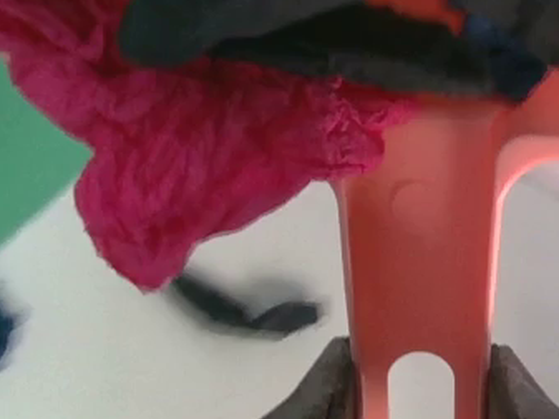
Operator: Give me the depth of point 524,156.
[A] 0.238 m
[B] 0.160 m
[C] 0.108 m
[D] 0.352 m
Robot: [C] 0.108 m
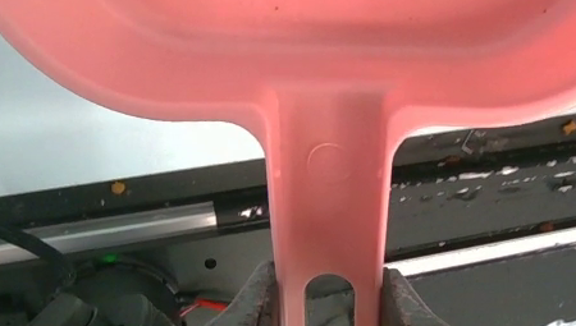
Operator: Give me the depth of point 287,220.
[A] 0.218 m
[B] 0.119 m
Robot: [B] 0.119 m
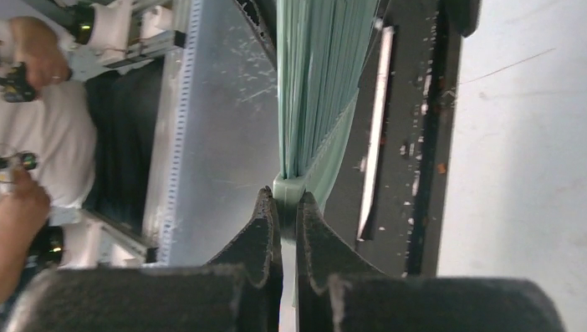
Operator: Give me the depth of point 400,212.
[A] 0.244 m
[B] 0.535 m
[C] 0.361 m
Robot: [C] 0.361 m
